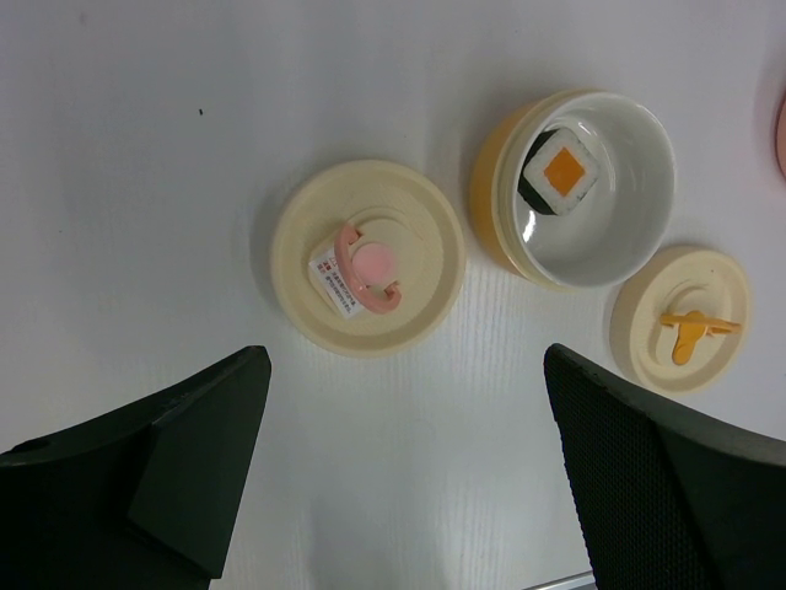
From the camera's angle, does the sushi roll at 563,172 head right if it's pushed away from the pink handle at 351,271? Yes
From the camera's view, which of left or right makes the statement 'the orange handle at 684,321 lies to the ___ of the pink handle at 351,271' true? Right
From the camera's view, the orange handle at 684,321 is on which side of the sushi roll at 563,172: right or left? Right
